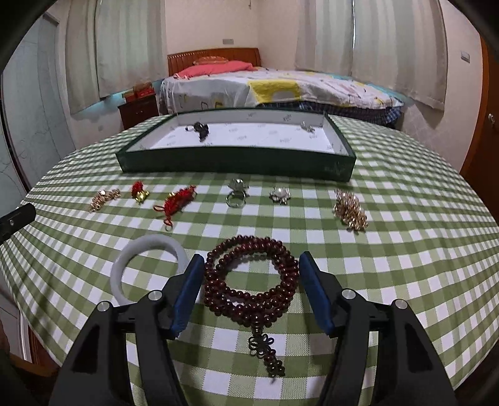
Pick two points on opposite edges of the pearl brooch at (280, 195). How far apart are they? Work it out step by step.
True size ≈ 2.1 cm
Opposite edges: (269, 193), (290, 197)
Size in pixels = √((290 - 269)² + (197 - 193)²) = 21 px
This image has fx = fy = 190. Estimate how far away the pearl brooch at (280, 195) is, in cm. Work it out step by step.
Distance = focal length × true size / size in pixels = 190 × 2.1 / 21 = 19.0 cm
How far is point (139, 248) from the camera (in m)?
0.14
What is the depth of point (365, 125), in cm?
44.5
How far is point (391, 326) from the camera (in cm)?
5.1
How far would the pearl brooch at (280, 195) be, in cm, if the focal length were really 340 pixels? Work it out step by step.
Distance = focal length × true size / size in pixels = 340 × 2.1 / 21 = 34.0 cm
